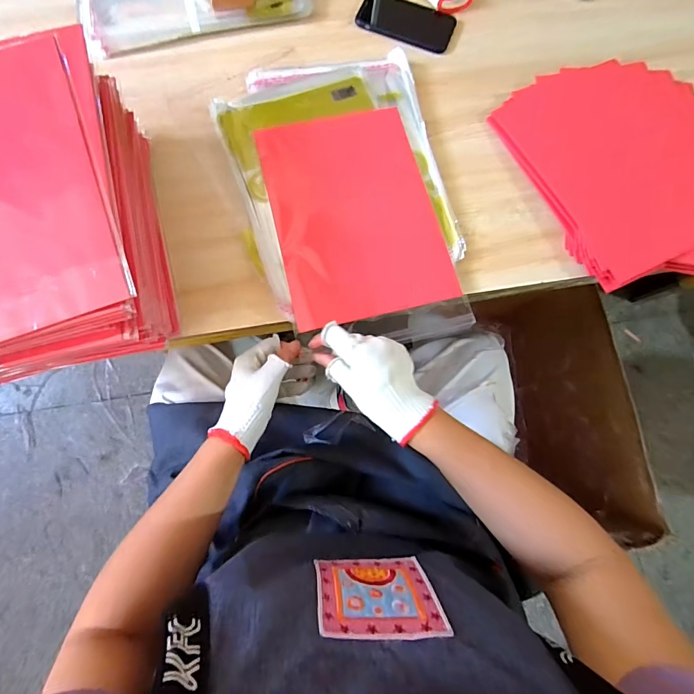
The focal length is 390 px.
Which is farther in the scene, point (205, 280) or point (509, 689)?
point (205, 280)

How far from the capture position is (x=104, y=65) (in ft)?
1.631

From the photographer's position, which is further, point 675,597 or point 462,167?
point 675,597

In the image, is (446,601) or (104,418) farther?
(104,418)

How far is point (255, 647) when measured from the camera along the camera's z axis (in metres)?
0.233

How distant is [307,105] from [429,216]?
24.2 centimetres

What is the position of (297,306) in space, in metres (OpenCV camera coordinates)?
(-0.064, -0.053, 0.478)

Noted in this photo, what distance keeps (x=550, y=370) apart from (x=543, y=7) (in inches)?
31.37

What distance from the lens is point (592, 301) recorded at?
0.911 meters

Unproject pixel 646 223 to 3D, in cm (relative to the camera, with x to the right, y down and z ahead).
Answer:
(39.5, -16.9, 53.7)

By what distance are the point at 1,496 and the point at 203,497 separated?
1.156 m

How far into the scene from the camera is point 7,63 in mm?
336

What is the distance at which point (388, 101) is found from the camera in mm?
530

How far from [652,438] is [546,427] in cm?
55.6

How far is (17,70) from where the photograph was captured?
0.341 m

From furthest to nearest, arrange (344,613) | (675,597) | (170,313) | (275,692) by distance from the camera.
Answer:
(675,597) → (170,313) → (344,613) → (275,692)

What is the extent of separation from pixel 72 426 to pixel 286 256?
42.16 inches

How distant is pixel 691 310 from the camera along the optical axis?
4.558 feet

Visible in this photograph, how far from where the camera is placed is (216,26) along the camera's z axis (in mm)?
534

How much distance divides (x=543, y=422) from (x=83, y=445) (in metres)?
1.315

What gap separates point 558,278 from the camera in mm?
534

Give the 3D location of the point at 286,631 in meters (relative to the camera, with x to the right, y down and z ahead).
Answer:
(-0.038, 0.164, 0.246)

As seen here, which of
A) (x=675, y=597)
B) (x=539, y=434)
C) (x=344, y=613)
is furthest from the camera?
(x=675, y=597)
